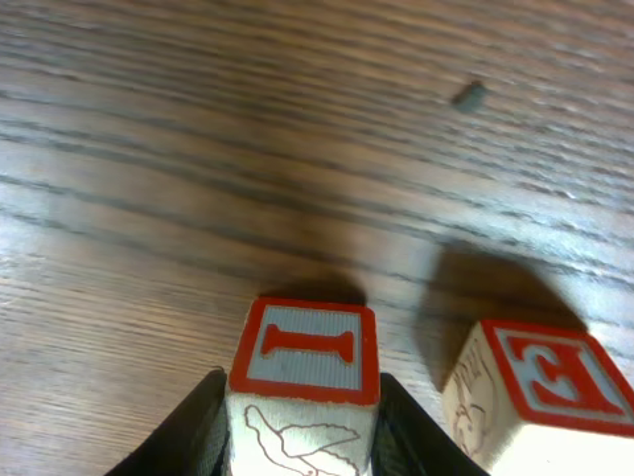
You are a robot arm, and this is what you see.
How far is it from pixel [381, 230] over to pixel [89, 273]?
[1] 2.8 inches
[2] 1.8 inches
1
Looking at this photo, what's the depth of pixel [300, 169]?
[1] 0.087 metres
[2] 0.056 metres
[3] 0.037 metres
1
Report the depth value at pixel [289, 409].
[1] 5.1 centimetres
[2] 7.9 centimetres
2
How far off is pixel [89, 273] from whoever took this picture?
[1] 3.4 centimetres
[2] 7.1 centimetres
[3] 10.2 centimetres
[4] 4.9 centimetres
3
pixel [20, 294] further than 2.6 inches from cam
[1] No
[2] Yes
2
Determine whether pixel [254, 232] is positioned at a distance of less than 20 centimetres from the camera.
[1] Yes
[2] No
1
